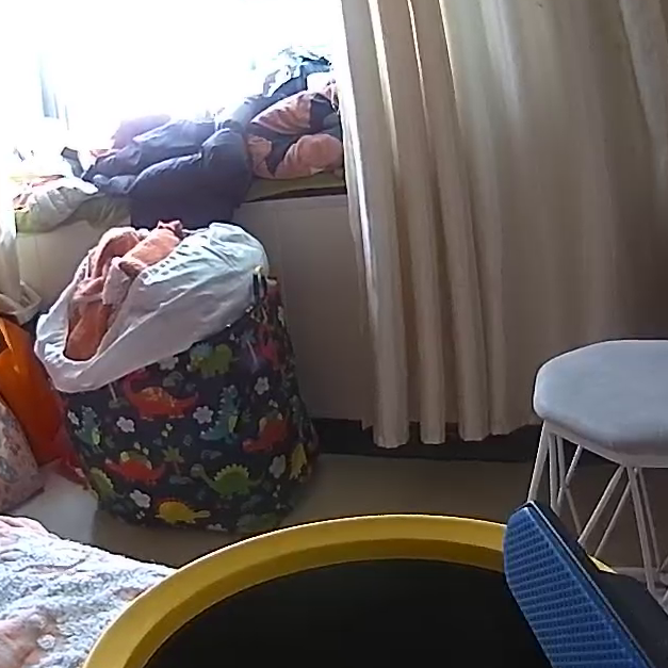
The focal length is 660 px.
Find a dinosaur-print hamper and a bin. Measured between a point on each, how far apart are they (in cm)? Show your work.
Dinosaur-print hamper: pixel (207, 436), depth ~ 123.9 cm
Bin: pixel (308, 667), depth ~ 35.3 cm
Gap across the image ~ 10.6 cm
Depth gap = 123.9 - 35.3 = 88.6 cm
Total distance = sqrt(gap across the image**2 + depth gap**2) = sqrt(10.6**2 + 88.6**2) = 89.2 cm
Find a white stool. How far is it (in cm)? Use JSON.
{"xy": [628, 402], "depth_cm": 65.6}
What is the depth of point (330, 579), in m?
0.36
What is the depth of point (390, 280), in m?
1.26
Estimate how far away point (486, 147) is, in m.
1.17
